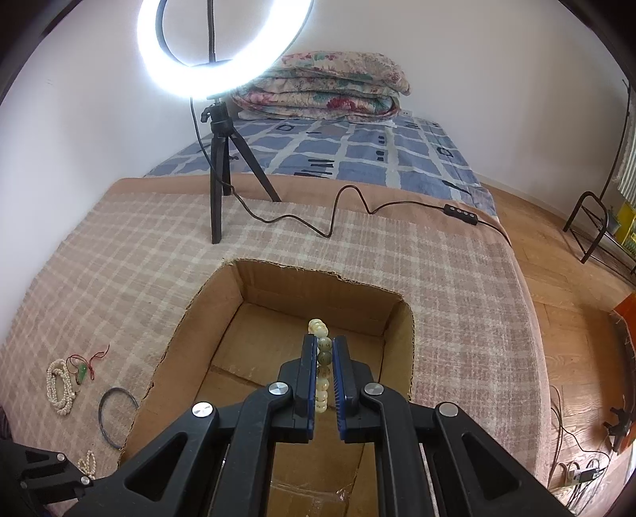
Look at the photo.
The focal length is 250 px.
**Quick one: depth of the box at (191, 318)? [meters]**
Depth: 0.179 m.

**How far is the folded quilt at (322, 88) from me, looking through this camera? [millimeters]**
The folded quilt at (322, 88) sits about 764 mm away.

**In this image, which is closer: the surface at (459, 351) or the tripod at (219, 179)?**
The nearer one is the surface at (459, 351).

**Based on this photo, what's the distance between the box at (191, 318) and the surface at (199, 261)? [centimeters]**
About 15.1 cm apart.

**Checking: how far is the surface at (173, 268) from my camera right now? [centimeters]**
Roughly 29.8 cm.

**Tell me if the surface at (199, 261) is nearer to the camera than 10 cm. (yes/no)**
No

